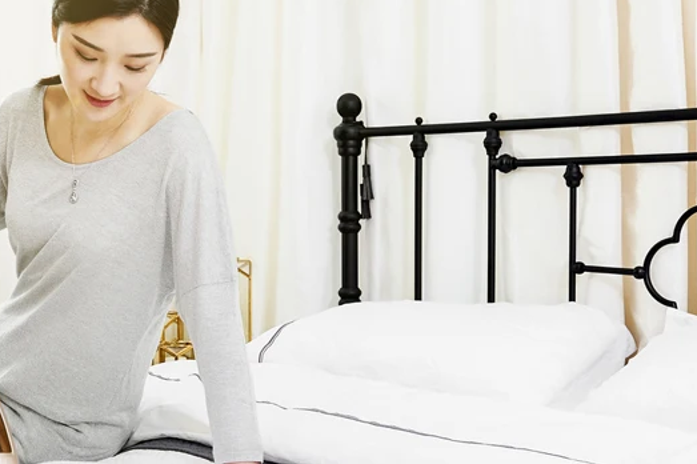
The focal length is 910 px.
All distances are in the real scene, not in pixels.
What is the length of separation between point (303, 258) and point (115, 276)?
119 cm

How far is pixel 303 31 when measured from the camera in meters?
2.39

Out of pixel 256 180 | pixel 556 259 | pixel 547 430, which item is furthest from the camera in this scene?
pixel 256 180

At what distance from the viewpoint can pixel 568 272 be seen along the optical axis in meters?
2.07

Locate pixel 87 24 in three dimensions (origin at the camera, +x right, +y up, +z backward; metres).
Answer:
(-0.35, 0.27, -1.18)

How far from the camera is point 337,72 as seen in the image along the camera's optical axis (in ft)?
7.85

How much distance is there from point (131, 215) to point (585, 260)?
116 cm

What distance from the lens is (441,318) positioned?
1836 millimetres

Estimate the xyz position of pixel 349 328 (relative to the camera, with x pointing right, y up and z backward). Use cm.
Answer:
(0, -19, -183)

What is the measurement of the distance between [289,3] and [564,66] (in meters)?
0.76

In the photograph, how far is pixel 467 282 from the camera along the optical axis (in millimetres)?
2202

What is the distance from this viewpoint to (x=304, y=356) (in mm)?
1807

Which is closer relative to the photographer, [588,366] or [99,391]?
[99,391]

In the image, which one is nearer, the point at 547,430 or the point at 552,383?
the point at 547,430

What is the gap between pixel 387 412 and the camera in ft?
4.36

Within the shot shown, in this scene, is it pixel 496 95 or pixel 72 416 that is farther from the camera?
pixel 496 95

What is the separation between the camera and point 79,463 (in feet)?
4.00

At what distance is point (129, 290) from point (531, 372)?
30.0 inches

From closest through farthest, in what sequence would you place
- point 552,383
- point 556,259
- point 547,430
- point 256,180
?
point 547,430 → point 552,383 → point 556,259 → point 256,180

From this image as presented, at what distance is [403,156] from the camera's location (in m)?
2.31

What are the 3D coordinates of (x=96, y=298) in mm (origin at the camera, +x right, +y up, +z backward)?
(-344, -90, -1215)

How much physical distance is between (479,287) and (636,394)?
2.39ft

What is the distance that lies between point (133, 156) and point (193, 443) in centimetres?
42
